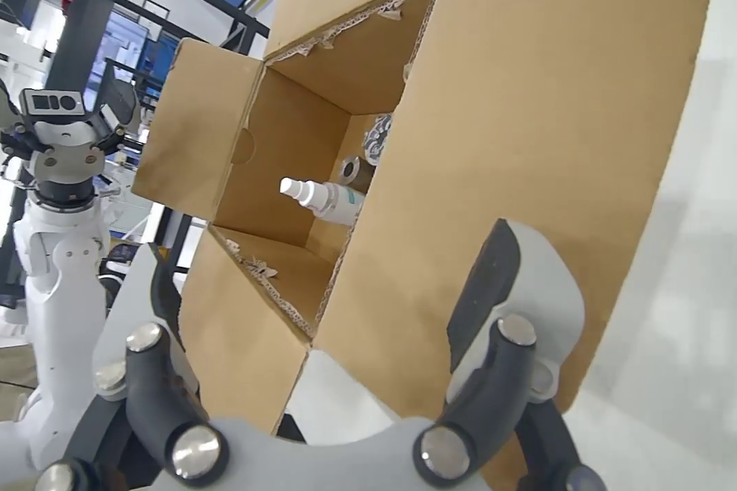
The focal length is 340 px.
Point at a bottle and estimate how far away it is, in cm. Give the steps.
Pixel: (321, 194)
Endpoints: (315, 215), (325, 182)
Apparent span = sqrt((325 - 315)^2 + (215 - 182)^2) = 34 px
True span: about 3.4 cm
Depth = focal length * true span / apparent span = 340 * 3.4 / 34 = 34.0 cm
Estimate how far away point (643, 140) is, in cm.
10.2
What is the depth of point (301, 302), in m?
0.260
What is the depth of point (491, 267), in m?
0.090
